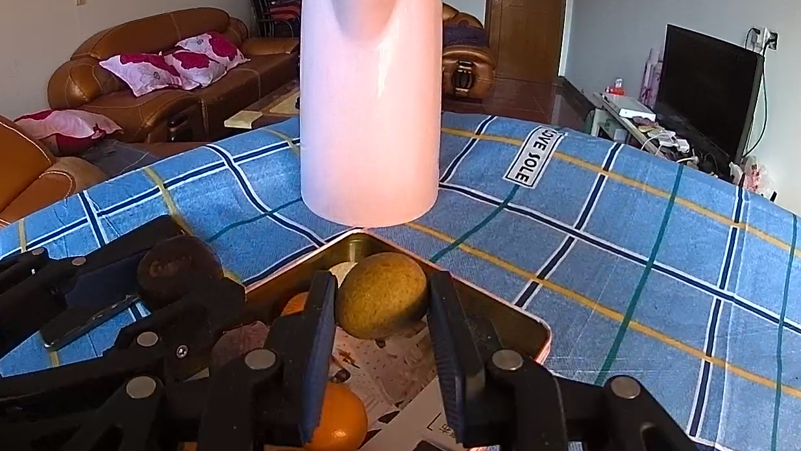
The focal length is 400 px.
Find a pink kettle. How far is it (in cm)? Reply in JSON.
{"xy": [372, 30], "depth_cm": 28.0}
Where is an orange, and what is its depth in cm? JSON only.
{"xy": [339, 431], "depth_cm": 15.7}
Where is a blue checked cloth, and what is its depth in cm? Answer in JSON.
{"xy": [667, 276], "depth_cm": 26.9}
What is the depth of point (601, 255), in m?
0.305
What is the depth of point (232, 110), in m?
2.296
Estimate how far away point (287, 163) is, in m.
0.428
